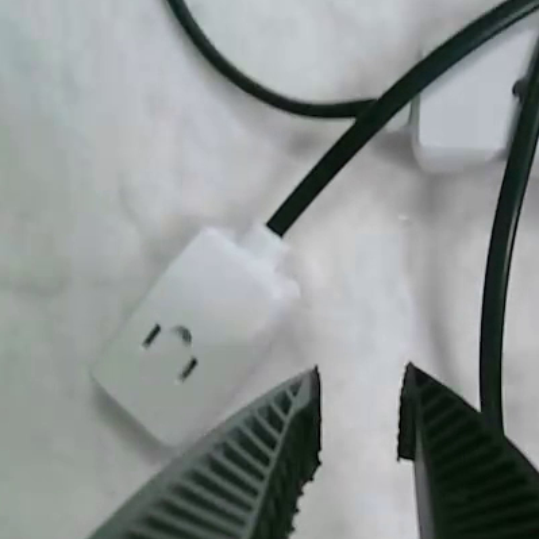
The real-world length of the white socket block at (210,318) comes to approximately 4.9 centimeters.
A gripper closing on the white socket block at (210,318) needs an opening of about 2.7 centimeters.
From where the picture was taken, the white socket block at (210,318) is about 12.9 centimeters away.
